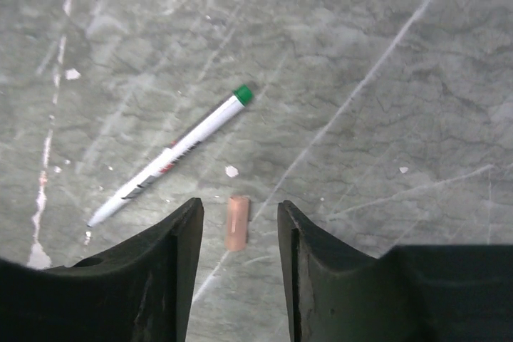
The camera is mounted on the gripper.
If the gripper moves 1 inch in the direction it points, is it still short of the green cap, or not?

yes

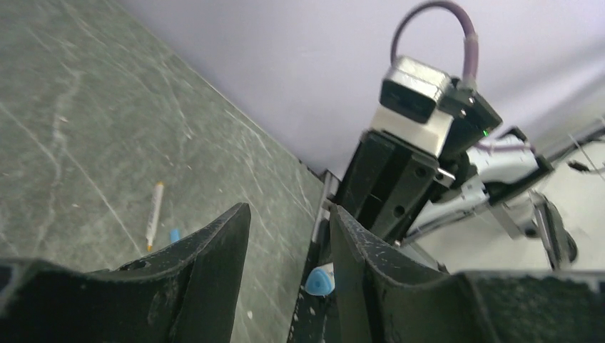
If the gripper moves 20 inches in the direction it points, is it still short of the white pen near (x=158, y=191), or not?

no

